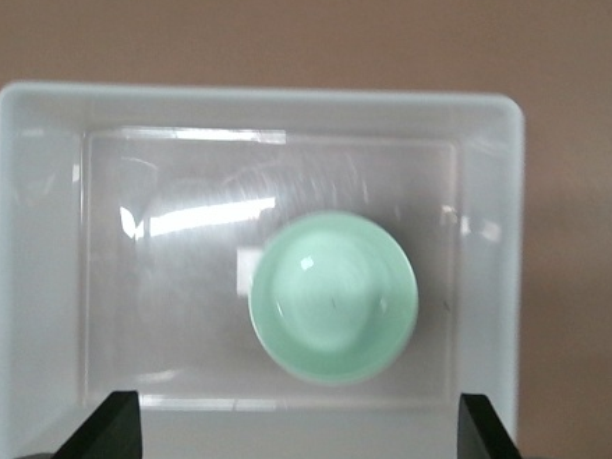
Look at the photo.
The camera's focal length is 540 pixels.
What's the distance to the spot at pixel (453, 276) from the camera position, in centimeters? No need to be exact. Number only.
43
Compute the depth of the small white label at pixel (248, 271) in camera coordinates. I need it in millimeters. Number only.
427
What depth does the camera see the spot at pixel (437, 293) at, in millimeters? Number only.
426
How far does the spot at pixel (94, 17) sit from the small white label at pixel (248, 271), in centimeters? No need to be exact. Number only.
23
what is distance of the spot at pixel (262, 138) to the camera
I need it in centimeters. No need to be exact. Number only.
43
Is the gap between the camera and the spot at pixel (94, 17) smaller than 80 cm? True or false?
True.
